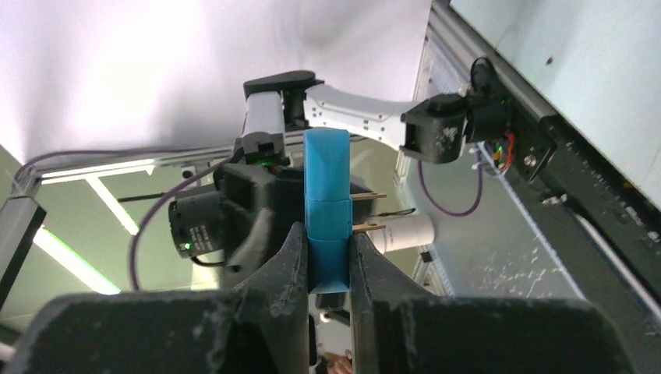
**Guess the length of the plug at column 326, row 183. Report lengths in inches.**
2 inches

